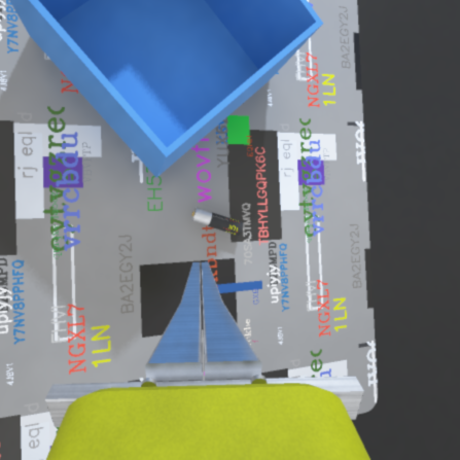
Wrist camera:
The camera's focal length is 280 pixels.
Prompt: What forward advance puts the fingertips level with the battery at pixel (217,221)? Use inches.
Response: 4.0 inches

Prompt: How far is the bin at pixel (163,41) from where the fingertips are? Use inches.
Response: 9.0 inches

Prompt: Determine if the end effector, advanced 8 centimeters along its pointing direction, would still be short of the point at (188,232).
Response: yes

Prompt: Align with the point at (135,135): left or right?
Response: left

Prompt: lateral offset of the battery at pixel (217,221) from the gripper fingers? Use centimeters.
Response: 1.8 centimeters to the right

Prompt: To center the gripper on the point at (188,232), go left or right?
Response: left

